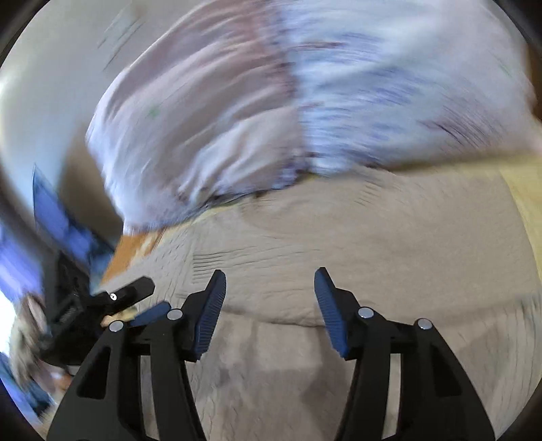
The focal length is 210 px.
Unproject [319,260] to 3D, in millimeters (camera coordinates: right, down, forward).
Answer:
(50, 40, 205)

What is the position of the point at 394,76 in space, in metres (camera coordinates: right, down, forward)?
(0.134, -0.156, 0.156)

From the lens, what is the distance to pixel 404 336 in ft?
0.20

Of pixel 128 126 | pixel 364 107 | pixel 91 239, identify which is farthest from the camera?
pixel 91 239

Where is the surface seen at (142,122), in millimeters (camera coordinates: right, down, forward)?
(-205, -156, 263)

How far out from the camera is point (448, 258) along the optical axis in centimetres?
13.3

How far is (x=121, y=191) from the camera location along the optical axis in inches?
14.31

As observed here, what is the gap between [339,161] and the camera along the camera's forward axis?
0.804 ft

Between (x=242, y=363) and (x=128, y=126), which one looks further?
(x=128, y=126)

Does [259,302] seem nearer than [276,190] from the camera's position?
Yes

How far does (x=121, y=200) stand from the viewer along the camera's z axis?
0.39 meters

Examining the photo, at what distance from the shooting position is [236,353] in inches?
6.78

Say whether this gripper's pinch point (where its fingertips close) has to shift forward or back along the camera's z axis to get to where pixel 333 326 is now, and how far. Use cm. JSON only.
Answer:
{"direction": "back", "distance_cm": 4.9}

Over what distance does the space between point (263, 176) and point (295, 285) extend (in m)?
0.17

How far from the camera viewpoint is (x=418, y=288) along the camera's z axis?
0.14m

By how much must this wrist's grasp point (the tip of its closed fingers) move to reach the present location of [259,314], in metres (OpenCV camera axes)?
(-0.012, 0.057, 0.064)

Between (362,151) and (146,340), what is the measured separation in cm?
25.8

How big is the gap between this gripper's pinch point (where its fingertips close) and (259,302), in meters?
0.09

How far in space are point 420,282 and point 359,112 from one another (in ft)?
0.62

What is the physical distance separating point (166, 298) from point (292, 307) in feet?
0.62

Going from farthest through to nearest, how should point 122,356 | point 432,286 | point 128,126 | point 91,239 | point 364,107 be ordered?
point 91,239
point 128,126
point 364,107
point 432,286
point 122,356

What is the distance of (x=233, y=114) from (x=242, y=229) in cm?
16.6

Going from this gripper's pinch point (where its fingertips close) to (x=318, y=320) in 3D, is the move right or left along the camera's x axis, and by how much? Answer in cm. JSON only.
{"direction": "right", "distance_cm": 4.1}

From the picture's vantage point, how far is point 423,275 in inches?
5.50

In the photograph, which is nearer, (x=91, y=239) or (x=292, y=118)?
(x=292, y=118)

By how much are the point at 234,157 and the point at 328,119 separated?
14.1 centimetres

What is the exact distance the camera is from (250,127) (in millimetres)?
273
